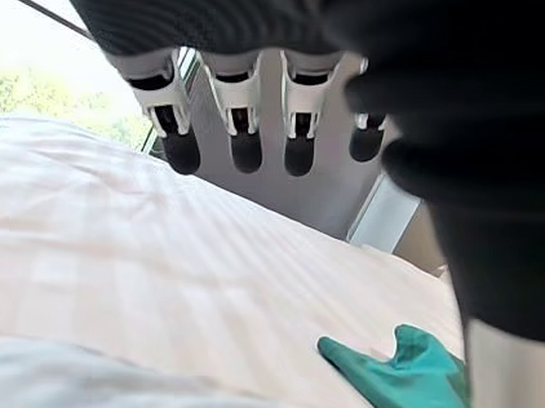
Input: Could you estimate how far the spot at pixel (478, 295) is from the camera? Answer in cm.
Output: Looks like 6.4 cm.
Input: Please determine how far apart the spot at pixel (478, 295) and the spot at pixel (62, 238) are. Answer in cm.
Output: 34.4 cm
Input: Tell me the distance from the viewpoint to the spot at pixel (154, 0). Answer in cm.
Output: Maybe 7.8 cm.
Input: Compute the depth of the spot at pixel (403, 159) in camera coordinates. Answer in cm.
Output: About 6.3 cm.
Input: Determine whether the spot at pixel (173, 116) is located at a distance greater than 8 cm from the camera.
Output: Yes.
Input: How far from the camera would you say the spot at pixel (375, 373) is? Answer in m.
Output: It's 0.328 m away.
